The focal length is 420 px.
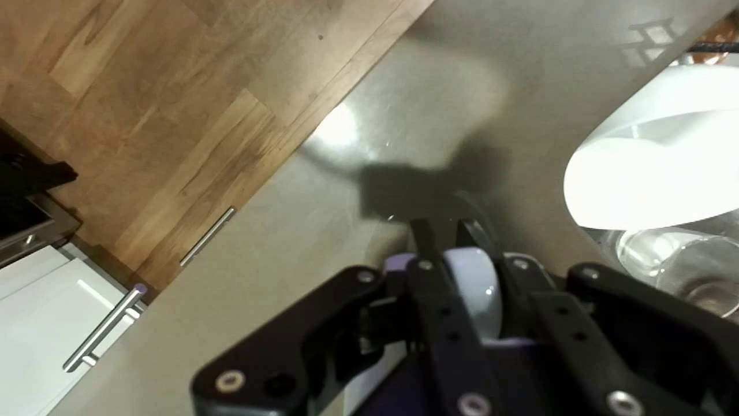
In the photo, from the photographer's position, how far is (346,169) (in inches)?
8.25

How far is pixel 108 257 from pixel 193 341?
123.2 centimetres

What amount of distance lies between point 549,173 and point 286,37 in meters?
0.994

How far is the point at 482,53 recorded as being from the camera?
0.190 meters

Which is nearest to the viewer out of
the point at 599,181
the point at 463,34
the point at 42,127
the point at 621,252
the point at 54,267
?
the point at 463,34

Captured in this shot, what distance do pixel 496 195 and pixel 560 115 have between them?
47 mm

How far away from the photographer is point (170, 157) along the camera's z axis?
1.168m

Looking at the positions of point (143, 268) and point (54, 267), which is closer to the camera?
point (54, 267)

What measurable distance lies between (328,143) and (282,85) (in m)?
0.957

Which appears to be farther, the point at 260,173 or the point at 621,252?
the point at 260,173

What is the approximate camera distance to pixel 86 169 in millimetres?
1191

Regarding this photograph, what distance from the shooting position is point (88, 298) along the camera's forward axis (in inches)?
43.30

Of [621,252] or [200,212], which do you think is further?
[200,212]

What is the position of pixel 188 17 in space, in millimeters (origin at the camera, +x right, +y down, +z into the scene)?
(-457, -476, 1054)

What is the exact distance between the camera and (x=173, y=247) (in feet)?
4.106

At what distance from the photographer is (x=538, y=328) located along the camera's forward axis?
0.096 meters

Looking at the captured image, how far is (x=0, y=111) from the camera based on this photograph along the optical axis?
1.151 meters

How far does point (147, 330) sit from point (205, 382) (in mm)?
193

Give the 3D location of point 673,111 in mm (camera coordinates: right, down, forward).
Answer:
(172, -55, 242)

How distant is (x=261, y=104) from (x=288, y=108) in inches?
2.90

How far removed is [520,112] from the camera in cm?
19.7

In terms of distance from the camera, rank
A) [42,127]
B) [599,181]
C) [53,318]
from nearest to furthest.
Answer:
[599,181] → [53,318] → [42,127]

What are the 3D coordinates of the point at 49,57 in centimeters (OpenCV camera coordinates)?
(-83.7, -39.3, 110.0)
